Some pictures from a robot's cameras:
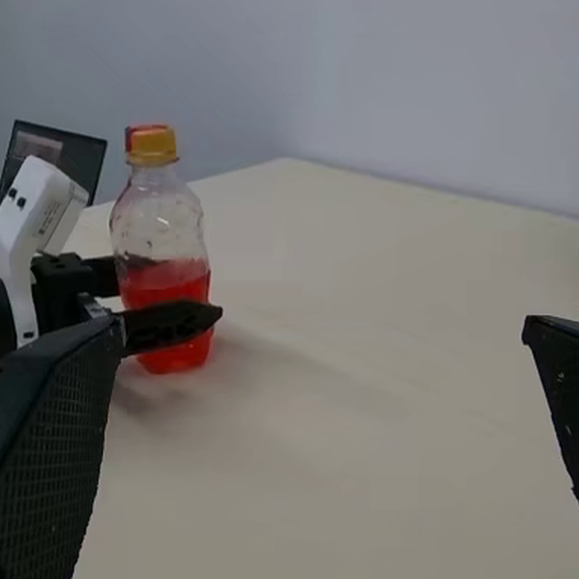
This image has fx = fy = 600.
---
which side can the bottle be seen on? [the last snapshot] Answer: left
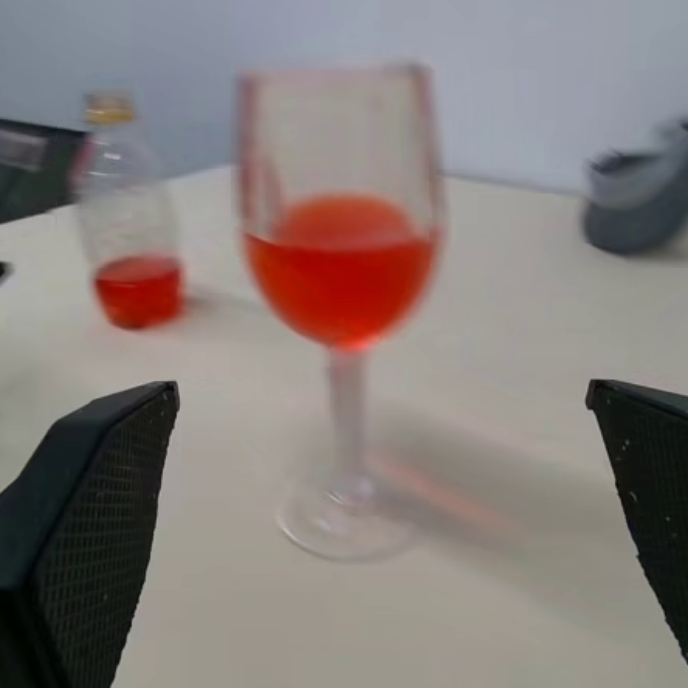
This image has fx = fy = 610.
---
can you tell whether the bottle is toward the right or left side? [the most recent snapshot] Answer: left
